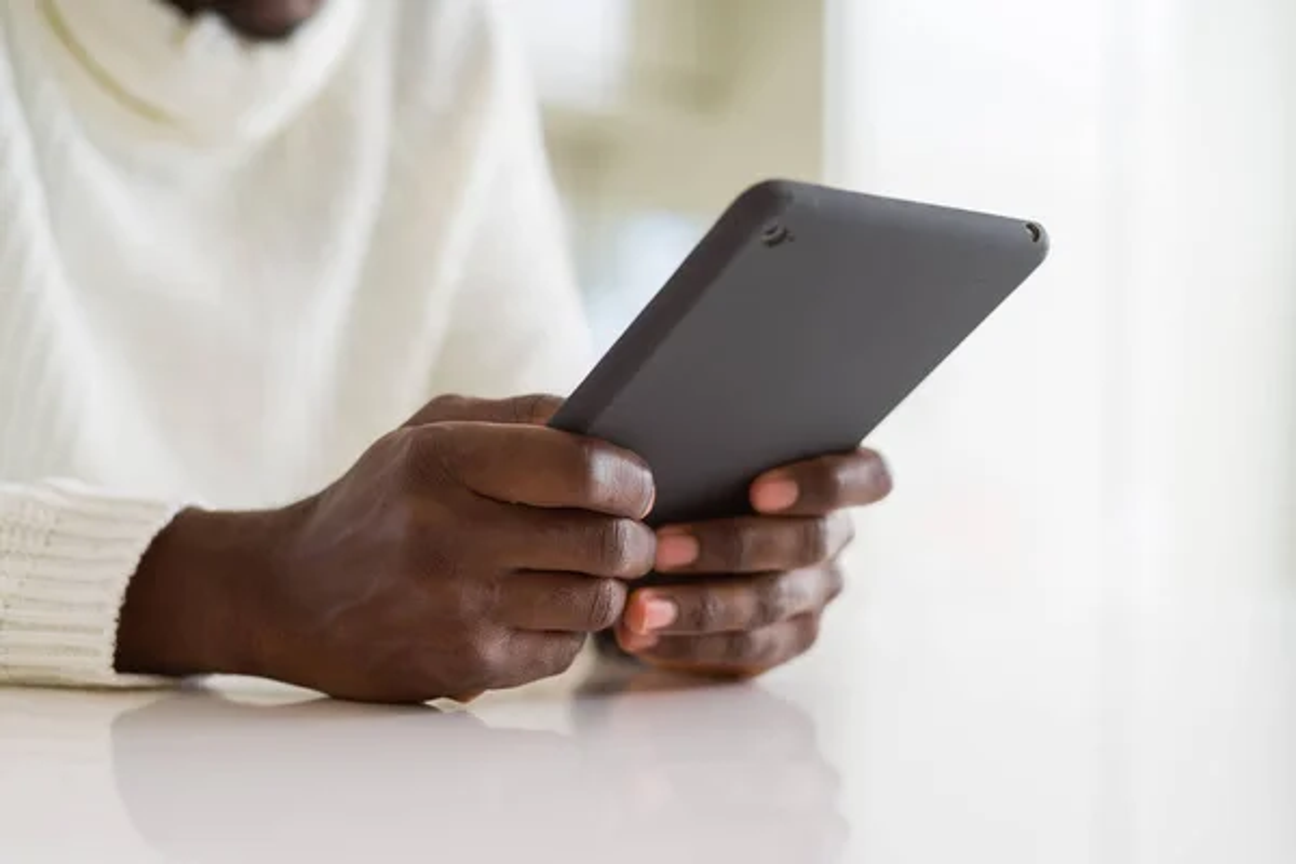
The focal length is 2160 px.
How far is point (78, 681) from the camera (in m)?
0.70
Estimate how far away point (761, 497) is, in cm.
75.1
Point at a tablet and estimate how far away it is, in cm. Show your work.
Location: (793, 338)
Opposite edges: (560, 428), (1027, 221)
Apparent size = √((1027 − 560)² + (428 − 221)²) = 511 px
Actual size ≈ 15.5 cm
Distance = focal length × actual size / apparent size = 2160 × 15.5 / 511 = 65.5 cm
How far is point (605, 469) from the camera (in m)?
0.65
